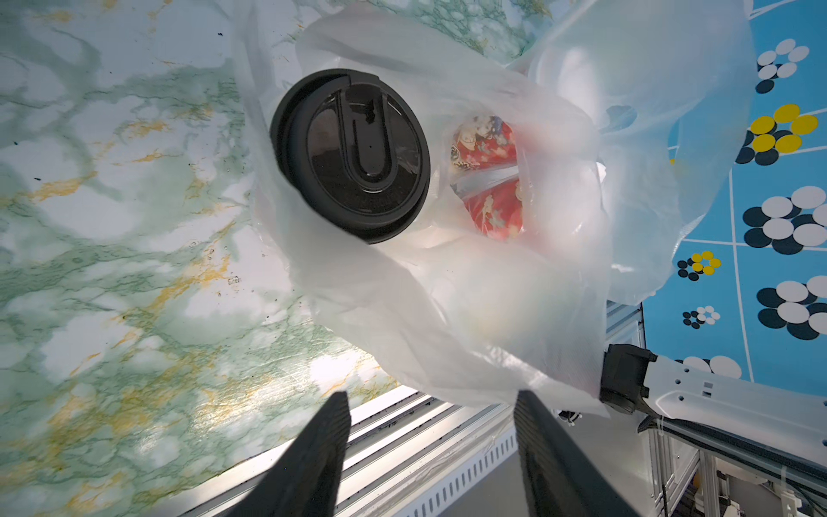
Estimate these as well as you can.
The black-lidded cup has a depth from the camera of 0.153 m.
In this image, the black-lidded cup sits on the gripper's left.
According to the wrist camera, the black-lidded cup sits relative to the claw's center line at 0.058 m up.
